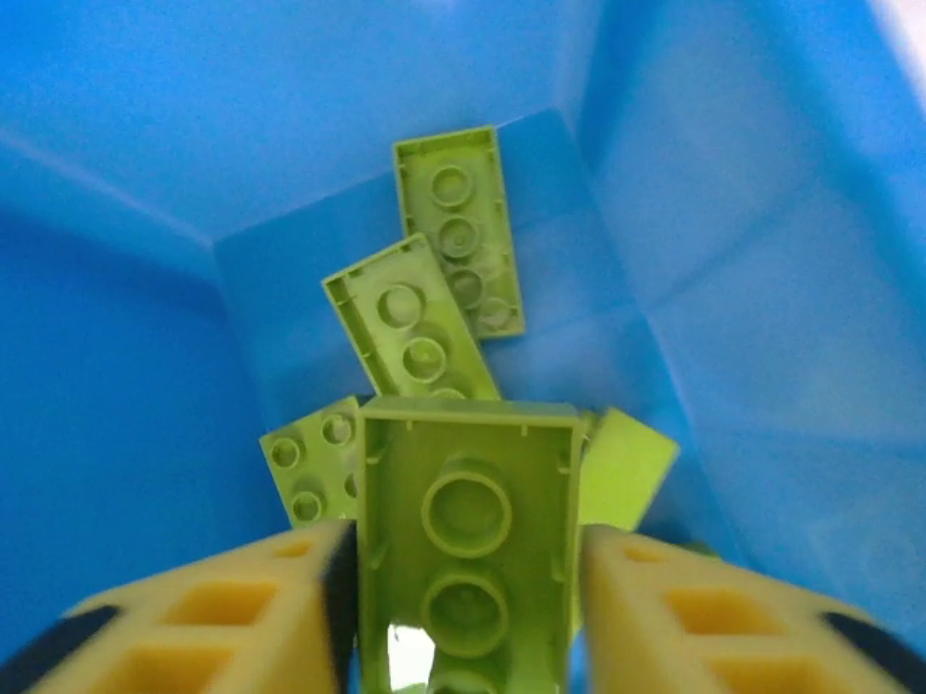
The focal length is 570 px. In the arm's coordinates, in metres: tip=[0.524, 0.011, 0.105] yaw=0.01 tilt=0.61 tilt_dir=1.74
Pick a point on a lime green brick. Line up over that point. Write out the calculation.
Lime green brick: at (463, 521)
Spot straight below the gripper: (468, 550)
Gap right in the picture ~ 0.000 m
Gap up in the picture ~ 0.007 m
Picture right, in the arm's axes = (cos(yaw), sin(yaw)) = (cos(0.01), sin(0.01)) = (1.000, 0.010)
Picture up, in the arm's axes = (-sin(yaw), cos(yaw)) = (-0.010, 1.000)
Move = gap right * picture right + gap up * picture up = 0.000 * (1.000, 0.010) + 0.007 * (-0.010, 1.000) = (0.000, 0.007) m
New position = tip + move = (0.524, 0.011) + (0.000, 0.007) = (0.524, 0.018) m
Length of the move = sqrt(0.000**2 + 0.007**2) = 0.007 m
Already lined up (within 0.02 m)? 0.007 < 0.02, so yes
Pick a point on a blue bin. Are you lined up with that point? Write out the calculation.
Blue bin: at (132, 363)
Spot straight below the gripper: (468, 550)
Gap right in the picture ~ -0.082 m
Gap up in the picture ~ 0.034 m
Picture right, in the arm's axes = (cos(yaw), sin(yaw)) = (cos(0.01), sin(0.01)) = (1.000, 0.010)
Picture up, in the arm's axes = (-sin(yaw), cos(yaw)) = (-0.010, 1.000)
Move = gap right * picture right + gap up * picture up = -0.082 * (1.000, 0.010) + 0.034 * (-0.010, 1.000) = (-0.082, 0.033) m
New position = tip + move = (0.524, 0.011) + (-0.082, 0.033) = (0.442, 0.044) m
Length of the move = sqrt((-0.082)**2 + 0.033**2) = 0.088 m
Lined up (within 0.02 m)? 0.088 >= 0.02, so no
